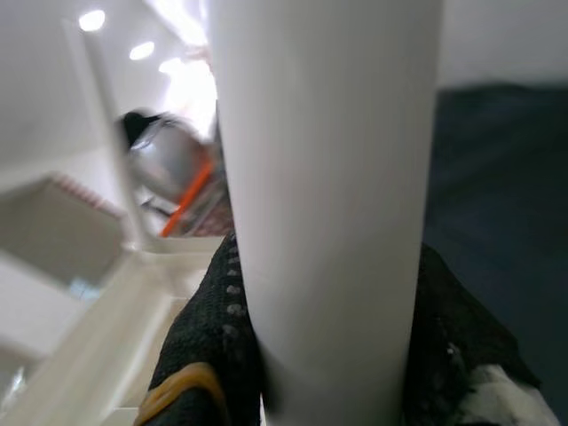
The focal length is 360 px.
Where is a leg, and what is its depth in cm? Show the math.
Pixel: (327, 203)
Opposite edges: (234, 213), (423, 213)
Apparent span = 423 - 234 = 189 px
Real span ≈ 3.0 cm
Depth = focal length · real span / apparent span = 360 · 3.0 / 189 = 5.7 cm
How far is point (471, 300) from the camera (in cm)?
6.2
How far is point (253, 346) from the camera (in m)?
0.06
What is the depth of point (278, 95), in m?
0.05
